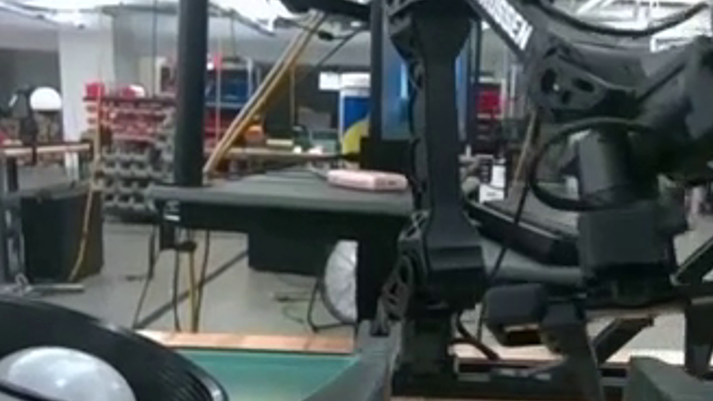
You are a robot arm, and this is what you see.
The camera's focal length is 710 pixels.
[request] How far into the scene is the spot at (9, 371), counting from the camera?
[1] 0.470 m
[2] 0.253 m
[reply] 2
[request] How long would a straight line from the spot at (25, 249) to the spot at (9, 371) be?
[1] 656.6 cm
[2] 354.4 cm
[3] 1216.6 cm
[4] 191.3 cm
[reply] 2
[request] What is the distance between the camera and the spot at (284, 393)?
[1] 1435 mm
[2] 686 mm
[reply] 2
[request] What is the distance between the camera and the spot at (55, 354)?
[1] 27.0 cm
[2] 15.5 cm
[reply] 1
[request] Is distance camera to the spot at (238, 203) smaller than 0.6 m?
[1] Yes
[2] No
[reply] 2
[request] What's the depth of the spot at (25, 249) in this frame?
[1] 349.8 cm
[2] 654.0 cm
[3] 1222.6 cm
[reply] 1
